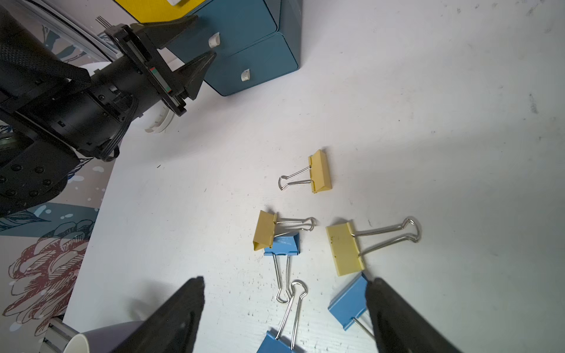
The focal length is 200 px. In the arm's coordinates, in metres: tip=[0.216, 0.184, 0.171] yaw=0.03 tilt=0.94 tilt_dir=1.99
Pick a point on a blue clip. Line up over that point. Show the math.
Blue clip: pixel (348, 305)
Spot straight below the gripper: (345, 272)
Offset right in the image ~ -0.002 m
Offset up in the image ~ -0.030 m
Image right, in the arm's axes = (cos(yaw), sin(yaw)) = (cos(0.03), sin(0.03)) = (1.000, 0.030)
Image up, in the arm's axes = (-sin(yaw), cos(yaw)) = (-0.030, 1.000)
Move = offset right * image right + offset up * image up = -0.002 * (1.000, 0.030) + (-0.030) * (-0.030, 1.000) = (-0.001, -0.030) m
New position = tip + move = (0.216, 0.184) + (-0.001, -0.030) = (0.215, 0.154) m
Length of the move = sqrt((-0.001)**2 + (-0.030)**2) = 0.030 m
Lined up before the move (within 0.02 m)? 0.030 >= 0.02, so no
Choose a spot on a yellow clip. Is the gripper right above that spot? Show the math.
Yellow clip: pixel (320, 181)
Spot straight below the gripper: (345, 272)
Offset right in the image ~ -0.023 m
Offset up in the image ~ 0.103 m
Image right, in the arm's axes = (cos(yaw), sin(yaw)) = (cos(0.03), sin(0.03)) = (1.000, 0.030)
Image up, in the arm's axes = (-sin(yaw), cos(yaw)) = (-0.030, 1.000)
Move = offset right * image right + offset up * image up = -0.023 * (1.000, 0.030) + 0.103 * (-0.030, 1.000) = (-0.026, 0.102) m
New position = tip + move = (0.216, 0.184) + (-0.026, 0.102) = (0.190, 0.286) m
Length of the move = sqrt((-0.026)**2 + 0.102**2) = 0.105 m
Lined up (within 0.02 m)? 0.105 >= 0.02, so no
